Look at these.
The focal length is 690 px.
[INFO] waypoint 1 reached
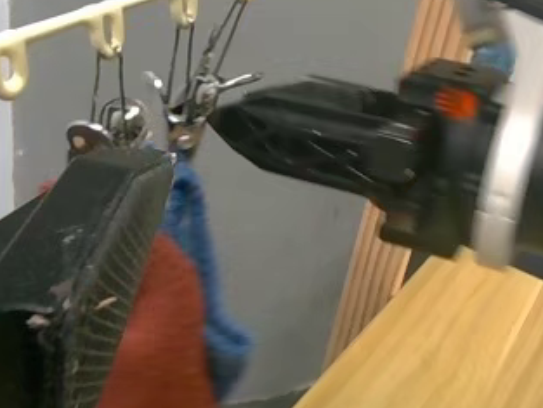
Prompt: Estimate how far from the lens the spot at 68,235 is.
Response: 72mm

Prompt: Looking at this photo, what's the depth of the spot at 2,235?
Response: 72mm

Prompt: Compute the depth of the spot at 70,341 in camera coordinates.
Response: 64mm

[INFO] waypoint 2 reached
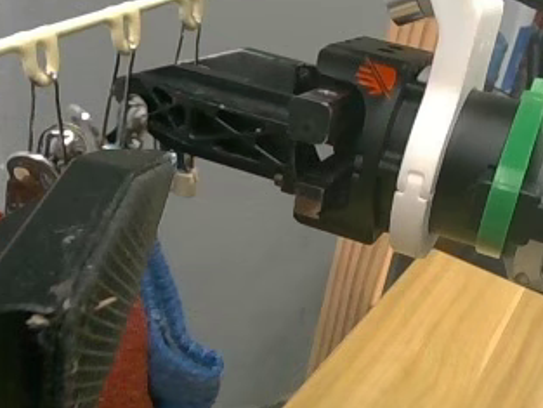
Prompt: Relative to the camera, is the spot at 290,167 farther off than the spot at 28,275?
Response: Yes

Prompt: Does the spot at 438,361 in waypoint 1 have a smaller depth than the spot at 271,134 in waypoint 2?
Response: No

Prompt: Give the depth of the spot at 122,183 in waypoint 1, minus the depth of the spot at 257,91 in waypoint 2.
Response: -112mm

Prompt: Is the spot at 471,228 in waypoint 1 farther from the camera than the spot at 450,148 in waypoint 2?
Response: Yes

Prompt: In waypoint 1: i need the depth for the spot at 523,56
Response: 201mm

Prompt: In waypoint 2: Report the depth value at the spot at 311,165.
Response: 190mm

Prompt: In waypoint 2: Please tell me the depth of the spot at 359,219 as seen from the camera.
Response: 199mm

